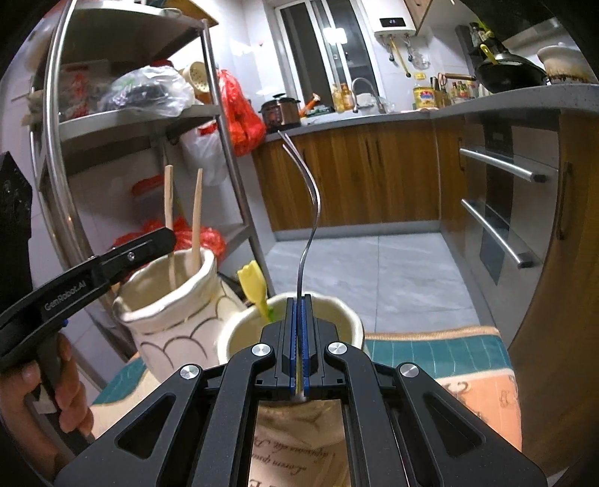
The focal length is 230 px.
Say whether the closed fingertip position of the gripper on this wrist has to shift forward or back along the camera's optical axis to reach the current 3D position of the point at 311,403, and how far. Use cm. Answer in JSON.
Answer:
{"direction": "back", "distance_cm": 4.4}

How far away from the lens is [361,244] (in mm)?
1445

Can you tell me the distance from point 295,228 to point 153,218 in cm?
109.8

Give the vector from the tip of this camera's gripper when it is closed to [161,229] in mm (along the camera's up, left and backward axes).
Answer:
(49, 97, -10)

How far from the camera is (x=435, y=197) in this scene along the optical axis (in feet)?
4.088

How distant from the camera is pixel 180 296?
0.349 ft

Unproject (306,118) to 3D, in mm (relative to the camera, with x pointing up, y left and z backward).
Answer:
(1108, -56, -1763)

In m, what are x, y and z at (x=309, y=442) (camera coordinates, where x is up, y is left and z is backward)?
(-0.106, -0.005, -0.092)

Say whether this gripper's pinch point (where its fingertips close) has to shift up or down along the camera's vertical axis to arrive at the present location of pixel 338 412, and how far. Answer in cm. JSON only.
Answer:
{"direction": "down", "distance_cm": 4.6}

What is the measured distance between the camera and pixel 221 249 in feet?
1.999

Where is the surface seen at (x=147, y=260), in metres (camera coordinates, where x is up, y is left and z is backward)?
(-0.008, 0.101, -0.129)

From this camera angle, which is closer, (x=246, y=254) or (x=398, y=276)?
(x=398, y=276)

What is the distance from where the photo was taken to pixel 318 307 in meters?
0.136

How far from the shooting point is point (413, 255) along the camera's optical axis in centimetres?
120.8

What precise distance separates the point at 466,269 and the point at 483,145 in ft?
1.842

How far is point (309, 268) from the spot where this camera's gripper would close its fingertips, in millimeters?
1216

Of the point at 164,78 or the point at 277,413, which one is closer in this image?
the point at 277,413

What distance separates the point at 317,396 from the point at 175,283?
0.142 metres

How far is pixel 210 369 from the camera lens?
7.1 centimetres

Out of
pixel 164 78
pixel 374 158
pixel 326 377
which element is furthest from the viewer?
pixel 374 158

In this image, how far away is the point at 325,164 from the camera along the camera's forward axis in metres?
1.377

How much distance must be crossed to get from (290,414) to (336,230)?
1521 mm

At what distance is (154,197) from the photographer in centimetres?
65.4

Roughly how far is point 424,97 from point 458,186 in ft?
2.704

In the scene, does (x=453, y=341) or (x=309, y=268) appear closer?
(x=453, y=341)

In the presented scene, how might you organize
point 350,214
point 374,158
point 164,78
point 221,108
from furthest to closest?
point 350,214
point 374,158
point 221,108
point 164,78

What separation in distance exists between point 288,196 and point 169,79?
121.1cm
